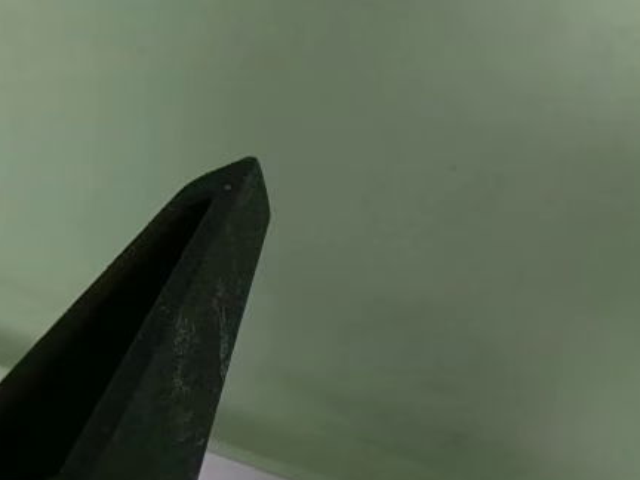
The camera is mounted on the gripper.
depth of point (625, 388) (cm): 20.0
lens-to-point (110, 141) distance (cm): 23.4
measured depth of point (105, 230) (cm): 23.2
